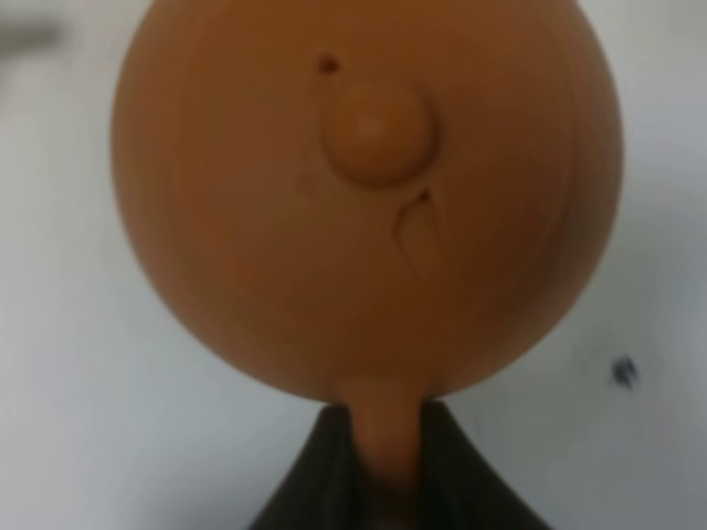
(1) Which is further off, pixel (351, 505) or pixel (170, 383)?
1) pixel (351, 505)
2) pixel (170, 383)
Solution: 2) pixel (170, 383)
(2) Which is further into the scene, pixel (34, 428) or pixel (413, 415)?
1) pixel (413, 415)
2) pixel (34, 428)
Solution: 2) pixel (34, 428)
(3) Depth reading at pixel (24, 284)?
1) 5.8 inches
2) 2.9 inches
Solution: 1) 5.8 inches
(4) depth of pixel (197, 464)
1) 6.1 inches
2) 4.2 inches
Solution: 1) 6.1 inches
